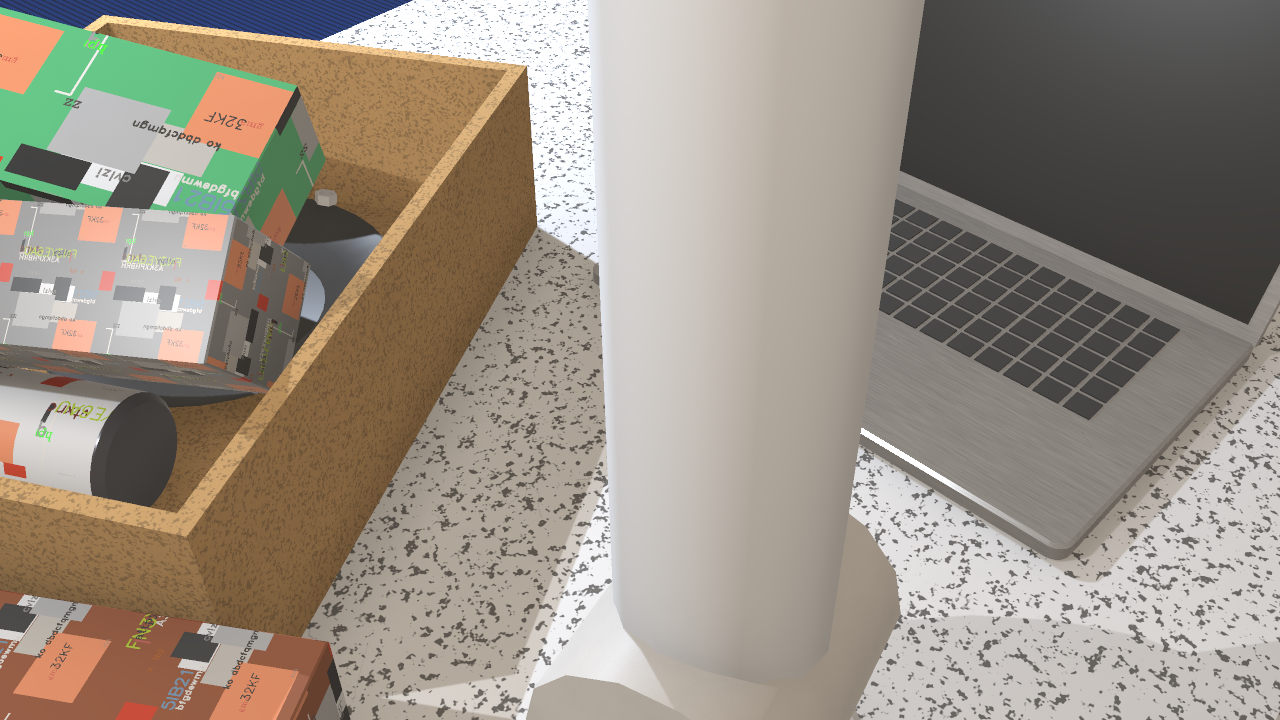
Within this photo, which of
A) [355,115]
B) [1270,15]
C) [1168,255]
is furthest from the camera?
[355,115]

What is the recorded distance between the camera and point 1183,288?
713mm

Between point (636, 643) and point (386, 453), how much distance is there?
0.275 m

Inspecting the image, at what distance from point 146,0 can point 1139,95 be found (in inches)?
110.89

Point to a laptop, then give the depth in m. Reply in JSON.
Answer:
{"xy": [1073, 248], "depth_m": 0.754}

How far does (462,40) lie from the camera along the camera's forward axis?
1032mm

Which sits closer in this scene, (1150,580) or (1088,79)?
(1150,580)

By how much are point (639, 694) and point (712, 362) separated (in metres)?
0.127

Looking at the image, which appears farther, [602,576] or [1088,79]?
[1088,79]

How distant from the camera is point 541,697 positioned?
0.389 metres

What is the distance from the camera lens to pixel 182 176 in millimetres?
566

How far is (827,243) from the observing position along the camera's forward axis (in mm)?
264

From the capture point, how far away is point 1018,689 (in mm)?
524

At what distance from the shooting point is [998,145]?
2.544 ft

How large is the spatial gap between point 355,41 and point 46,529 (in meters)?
0.672

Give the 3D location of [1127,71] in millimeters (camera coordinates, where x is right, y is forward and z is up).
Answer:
(299, 714, 177)

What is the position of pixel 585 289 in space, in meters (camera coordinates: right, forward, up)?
(-0.035, 0.752, 0.045)

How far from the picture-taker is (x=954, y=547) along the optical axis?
1.927ft
